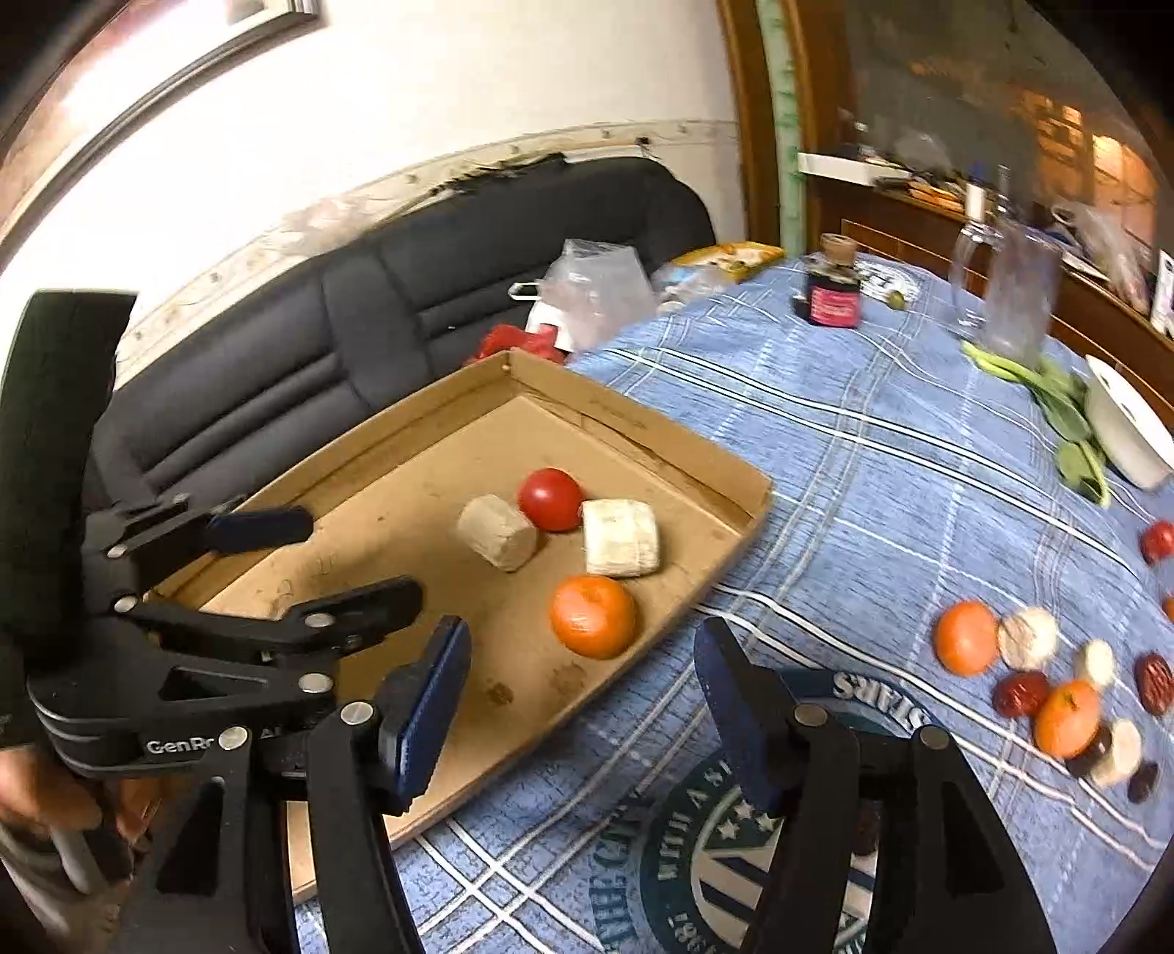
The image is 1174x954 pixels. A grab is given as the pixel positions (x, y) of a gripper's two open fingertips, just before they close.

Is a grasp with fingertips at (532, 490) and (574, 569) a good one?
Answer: No

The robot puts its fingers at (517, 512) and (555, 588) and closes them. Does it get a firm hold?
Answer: No

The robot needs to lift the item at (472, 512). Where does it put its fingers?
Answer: [[446, 524], [555, 575]]

